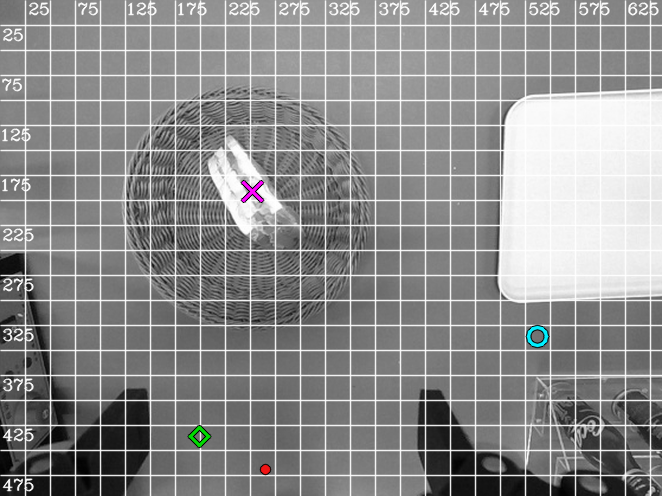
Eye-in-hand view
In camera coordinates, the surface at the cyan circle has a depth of twenty-five inches.
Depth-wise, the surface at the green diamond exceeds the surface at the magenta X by seven inches.
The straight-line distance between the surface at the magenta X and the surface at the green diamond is sixteen inches.
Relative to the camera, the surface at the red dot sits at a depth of twenty-seven inches.
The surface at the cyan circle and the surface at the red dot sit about seventeen inches from each other.
